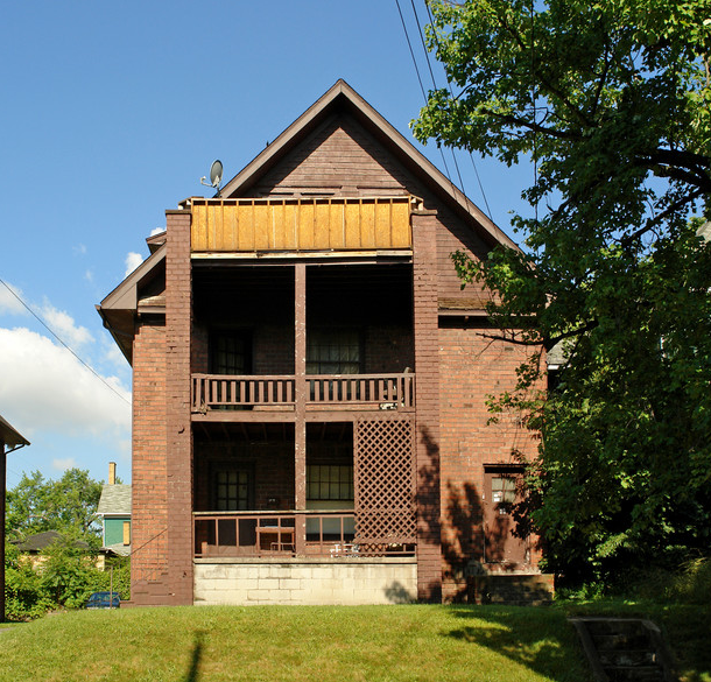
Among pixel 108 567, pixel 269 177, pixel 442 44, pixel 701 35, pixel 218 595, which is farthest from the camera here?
pixel 108 567

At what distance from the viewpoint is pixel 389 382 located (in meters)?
20.7

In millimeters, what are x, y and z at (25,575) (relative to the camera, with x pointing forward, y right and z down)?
(35623, -11484, 8141)

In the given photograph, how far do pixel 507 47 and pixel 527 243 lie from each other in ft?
9.66

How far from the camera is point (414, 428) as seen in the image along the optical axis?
67.0 feet

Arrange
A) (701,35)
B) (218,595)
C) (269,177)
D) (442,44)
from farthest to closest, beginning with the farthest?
(269,177) > (218,595) > (442,44) > (701,35)

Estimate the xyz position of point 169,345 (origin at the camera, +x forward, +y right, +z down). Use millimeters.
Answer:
(20194, -3657, 91)

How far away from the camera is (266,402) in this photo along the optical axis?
20.5 m

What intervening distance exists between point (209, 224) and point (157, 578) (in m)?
7.17

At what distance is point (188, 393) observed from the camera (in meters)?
20.1

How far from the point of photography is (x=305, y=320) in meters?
21.9

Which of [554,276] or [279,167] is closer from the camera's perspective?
[554,276]

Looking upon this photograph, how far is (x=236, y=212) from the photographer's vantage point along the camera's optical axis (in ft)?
68.1

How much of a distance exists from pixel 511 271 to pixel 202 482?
10.7m

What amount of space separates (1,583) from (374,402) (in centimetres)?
2043

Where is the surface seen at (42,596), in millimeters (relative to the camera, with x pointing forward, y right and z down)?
(35283, -10771, 8785)

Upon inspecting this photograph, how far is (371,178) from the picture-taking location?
23.3m

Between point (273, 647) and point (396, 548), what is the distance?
6.83m

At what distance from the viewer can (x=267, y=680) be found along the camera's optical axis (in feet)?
43.1

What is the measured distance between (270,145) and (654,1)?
37.1 feet

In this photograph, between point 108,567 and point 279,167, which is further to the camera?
point 108,567

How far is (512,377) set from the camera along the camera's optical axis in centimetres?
2257
